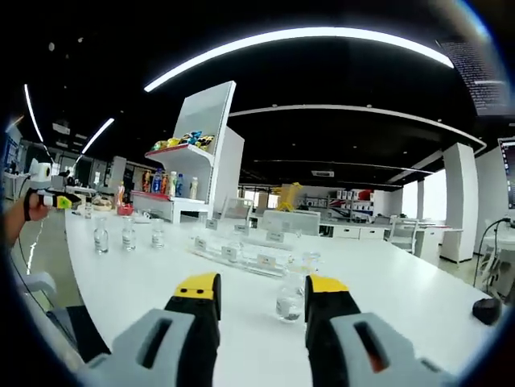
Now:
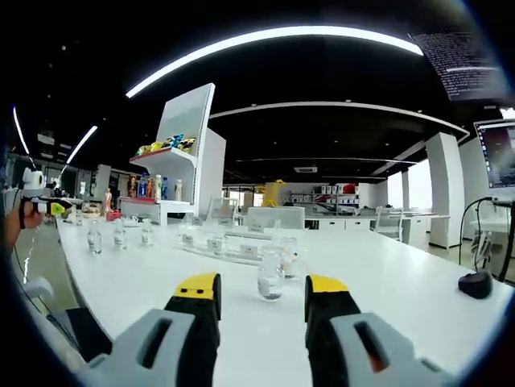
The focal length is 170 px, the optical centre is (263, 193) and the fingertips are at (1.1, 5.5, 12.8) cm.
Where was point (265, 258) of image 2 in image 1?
[288, 277]
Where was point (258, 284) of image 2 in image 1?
[277, 303]
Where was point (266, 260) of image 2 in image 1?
[289, 279]
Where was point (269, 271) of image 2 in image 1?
[290, 290]
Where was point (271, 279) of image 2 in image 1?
[291, 299]
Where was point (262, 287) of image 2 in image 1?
[282, 307]
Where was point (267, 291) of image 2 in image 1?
[287, 311]
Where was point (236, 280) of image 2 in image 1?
[251, 294]
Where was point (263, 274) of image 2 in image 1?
[284, 293]
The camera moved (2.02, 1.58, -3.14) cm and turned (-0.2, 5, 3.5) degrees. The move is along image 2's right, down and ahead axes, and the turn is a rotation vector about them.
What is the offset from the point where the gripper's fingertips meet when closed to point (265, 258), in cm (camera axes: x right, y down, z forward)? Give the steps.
In image 1: (288, 277)
Lens distortion: too large to triangulate
Depth by eye ≈ 25.1 cm
Right of the camera ≈ 0.4 cm
Down from the camera ≈ 10.0 cm
From the fingertips = (right, down, depth) - fingertips = (0.4, 10.0, 25.1) - (1.1, 5.5, 12.8) = (-0.7, 4.5, 12.3) cm
Between the fingers? no
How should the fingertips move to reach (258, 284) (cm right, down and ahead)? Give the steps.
In image 1: (277, 303)
Lens distortion: too large to triangulate
Depth by eye ≈ 25.1 cm
Right of the camera ≈ -0.8 cm
Down from the camera ≈ 14.8 cm
From the fingertips = (right, down, depth) - fingertips = (-0.8, 14.8, 25.1) - (1.1, 5.5, 12.8) = (-1.9, 9.3, 12.3) cm
Between the fingers? no
